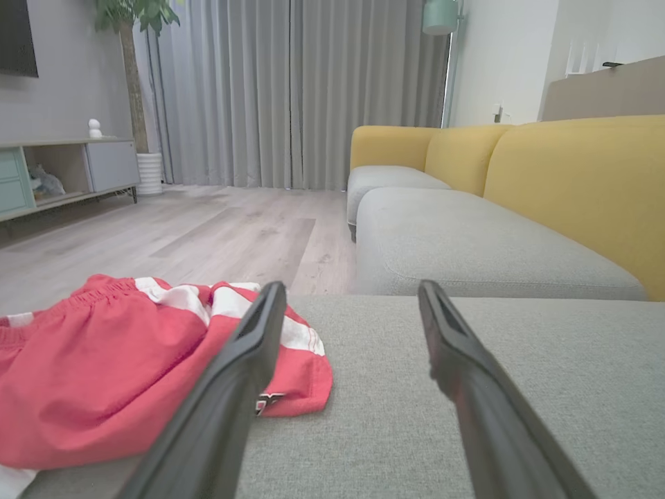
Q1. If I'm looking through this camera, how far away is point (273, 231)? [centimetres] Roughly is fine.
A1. 212

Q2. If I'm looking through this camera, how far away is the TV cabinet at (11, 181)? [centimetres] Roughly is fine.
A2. 171

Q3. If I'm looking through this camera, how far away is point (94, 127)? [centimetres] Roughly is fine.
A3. 254

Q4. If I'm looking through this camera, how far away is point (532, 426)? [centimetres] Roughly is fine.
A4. 6

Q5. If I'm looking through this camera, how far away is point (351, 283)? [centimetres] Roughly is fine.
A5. 141

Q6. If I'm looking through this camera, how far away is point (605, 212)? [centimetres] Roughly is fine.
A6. 82

